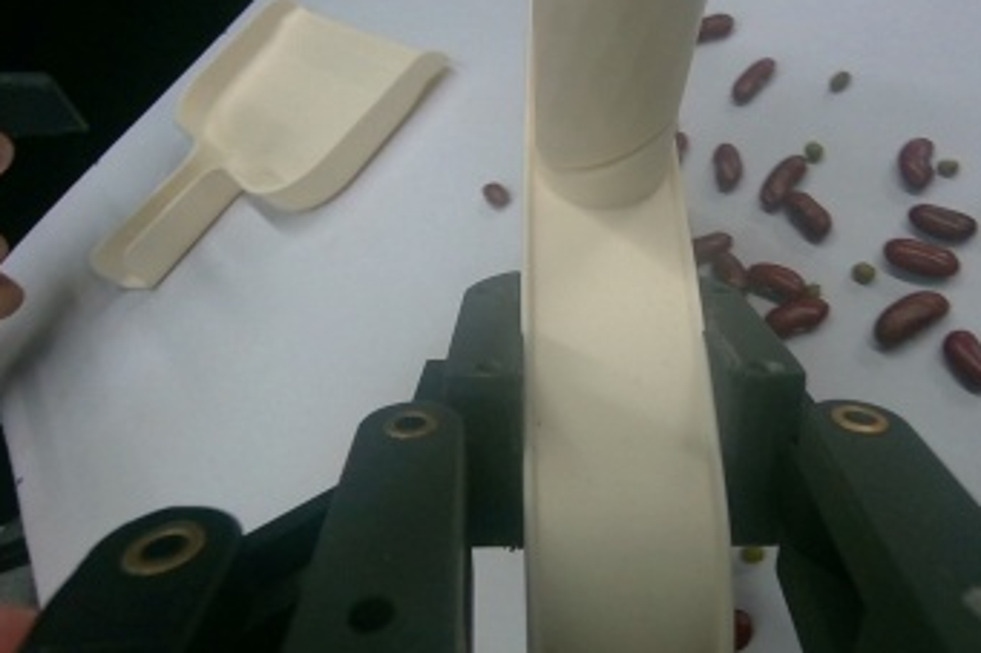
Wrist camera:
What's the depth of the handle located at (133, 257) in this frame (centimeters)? Around 30.0 cm.
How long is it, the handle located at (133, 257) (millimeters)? around 81 mm
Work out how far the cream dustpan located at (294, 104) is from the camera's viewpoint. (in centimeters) 33.5 cm from the camera.
